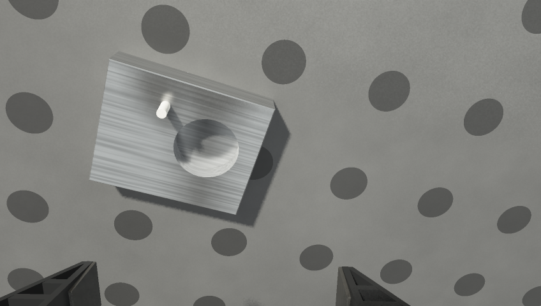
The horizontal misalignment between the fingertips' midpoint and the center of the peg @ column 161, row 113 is 1.7 inches.
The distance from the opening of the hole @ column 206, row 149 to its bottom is 0.4 inches.
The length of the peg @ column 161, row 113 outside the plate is 0.4 inches.
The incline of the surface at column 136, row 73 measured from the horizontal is 0 deg.
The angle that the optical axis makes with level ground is 63 deg.
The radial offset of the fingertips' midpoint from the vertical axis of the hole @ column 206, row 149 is 0.6 inches.
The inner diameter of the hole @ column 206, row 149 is 1.2 inches.
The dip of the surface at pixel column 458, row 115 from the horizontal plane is 0 deg.
